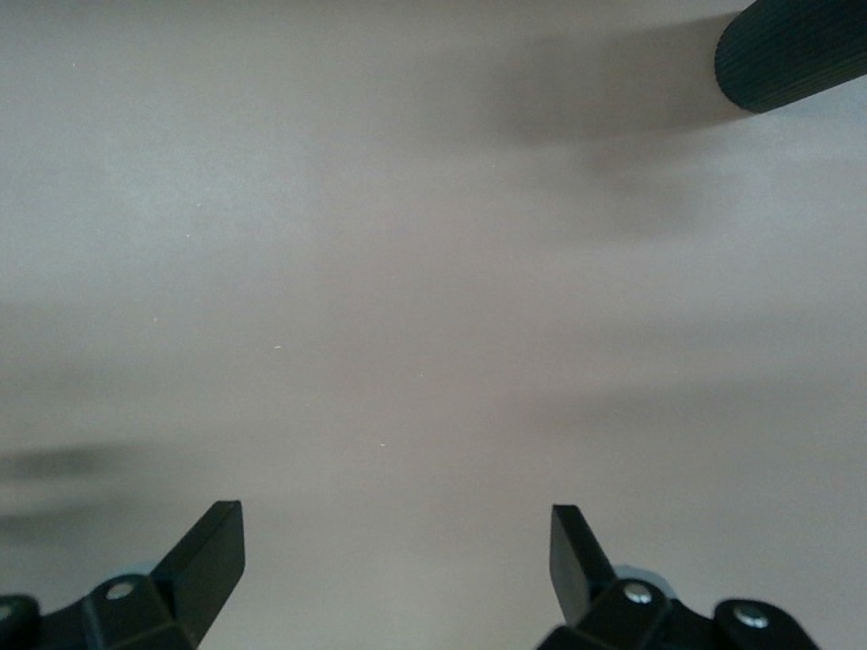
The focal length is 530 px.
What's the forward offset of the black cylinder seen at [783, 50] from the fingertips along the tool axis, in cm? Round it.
26 cm.
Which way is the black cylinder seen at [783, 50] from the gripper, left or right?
Right.
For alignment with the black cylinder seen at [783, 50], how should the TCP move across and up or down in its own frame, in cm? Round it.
28 cm to the right, 24 cm up.
